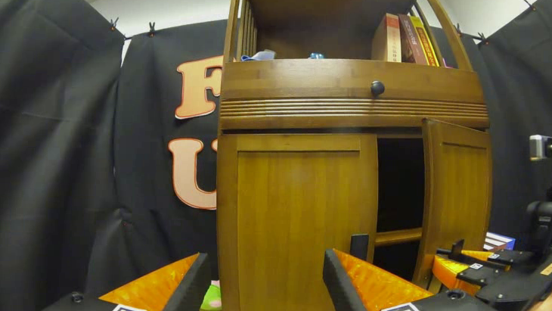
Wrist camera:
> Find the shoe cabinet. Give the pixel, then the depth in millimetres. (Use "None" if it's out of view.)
348,96, 417 mm
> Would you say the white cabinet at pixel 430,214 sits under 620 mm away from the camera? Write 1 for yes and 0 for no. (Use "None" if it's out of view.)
None
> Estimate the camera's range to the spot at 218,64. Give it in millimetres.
957 mm
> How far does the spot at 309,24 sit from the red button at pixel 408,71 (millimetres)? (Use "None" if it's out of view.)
None
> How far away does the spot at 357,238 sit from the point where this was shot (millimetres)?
360 mm
